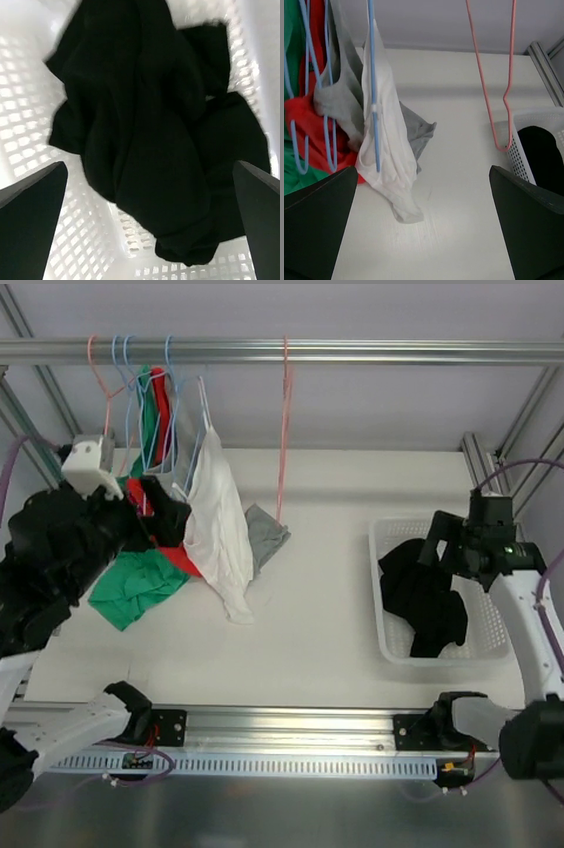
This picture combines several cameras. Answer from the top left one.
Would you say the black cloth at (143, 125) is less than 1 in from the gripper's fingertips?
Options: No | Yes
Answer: No
